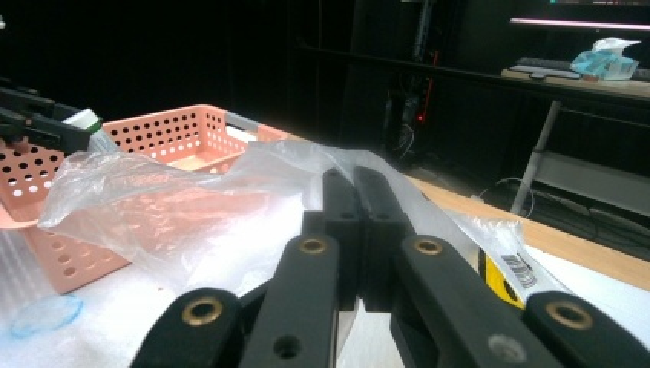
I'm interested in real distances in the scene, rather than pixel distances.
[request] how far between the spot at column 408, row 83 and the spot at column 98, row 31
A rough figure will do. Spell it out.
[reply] one hundred forty-six centimetres
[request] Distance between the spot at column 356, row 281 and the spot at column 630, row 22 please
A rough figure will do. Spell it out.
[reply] one hundred fifty-four centimetres
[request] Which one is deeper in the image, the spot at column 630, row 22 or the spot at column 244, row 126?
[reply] the spot at column 630, row 22
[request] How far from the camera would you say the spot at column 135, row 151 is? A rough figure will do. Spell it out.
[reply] forty-eight centimetres
